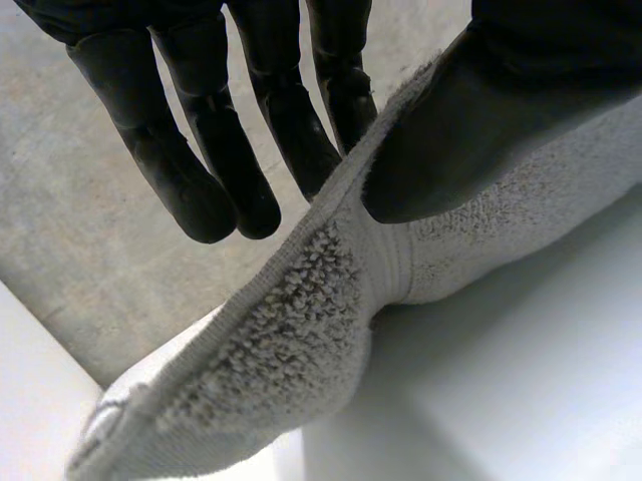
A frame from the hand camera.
farther of the surface at column 385, row 74 and the surface at column 34, row 300:
The surface at column 385, row 74.
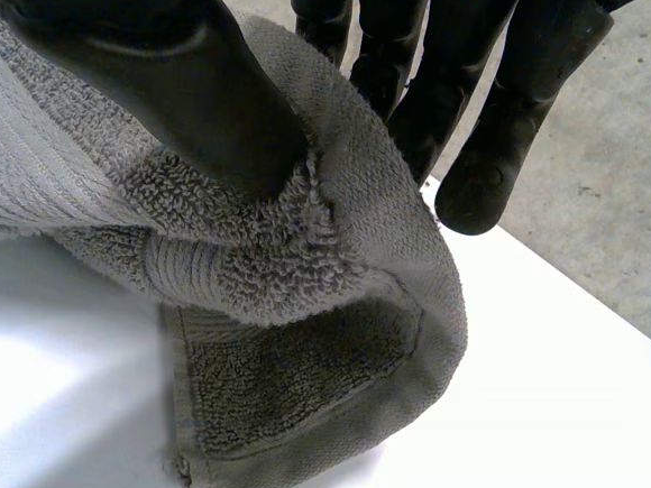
farther of the surface at column 20, row 358 and the surface at column 539, row 205:
The surface at column 539, row 205.
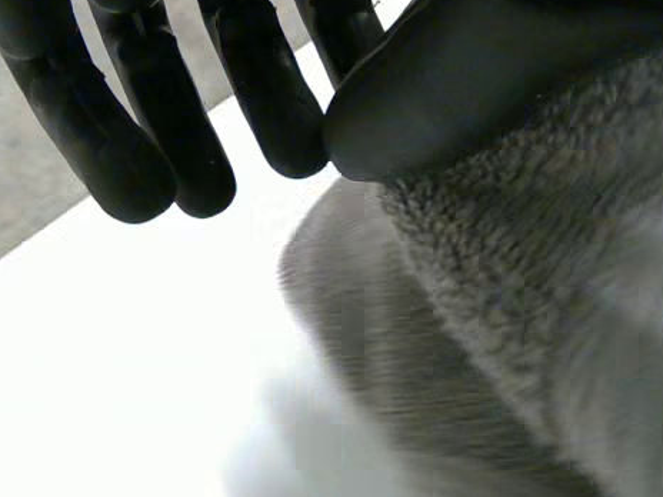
farther of the surface at column 5, row 66 and the surface at column 289, row 23:
The surface at column 289, row 23.
